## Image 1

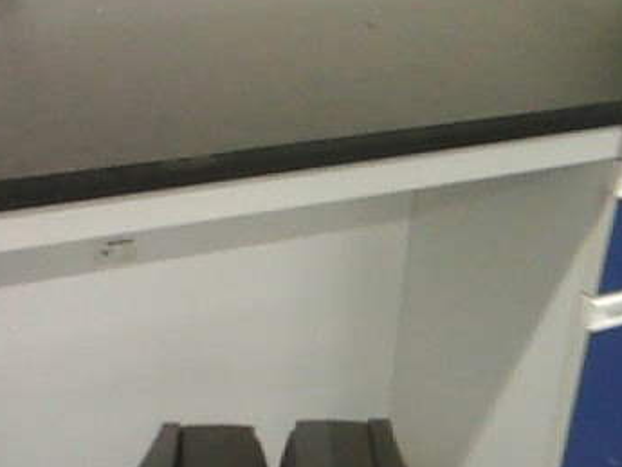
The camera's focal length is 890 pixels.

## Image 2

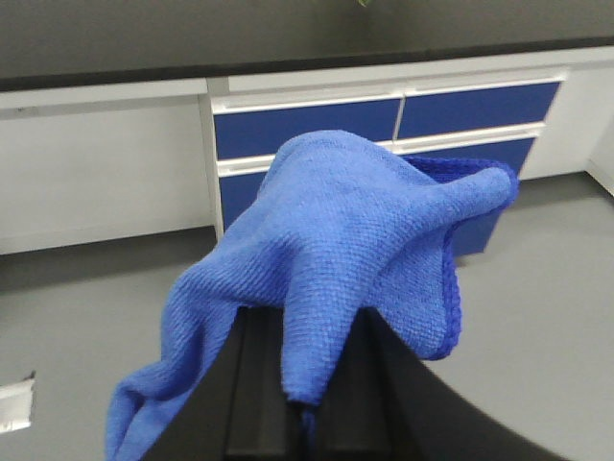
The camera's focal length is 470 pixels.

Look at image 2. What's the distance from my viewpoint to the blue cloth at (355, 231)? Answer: 10.6cm
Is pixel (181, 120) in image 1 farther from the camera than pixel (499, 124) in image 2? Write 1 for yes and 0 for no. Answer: 0
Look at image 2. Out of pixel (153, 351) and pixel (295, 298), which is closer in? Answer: pixel (295, 298)
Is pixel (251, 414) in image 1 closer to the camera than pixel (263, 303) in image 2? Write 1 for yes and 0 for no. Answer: 0
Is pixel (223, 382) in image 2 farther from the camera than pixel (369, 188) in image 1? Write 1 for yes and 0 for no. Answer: 0
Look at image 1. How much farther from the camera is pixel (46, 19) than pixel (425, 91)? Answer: 16.2cm
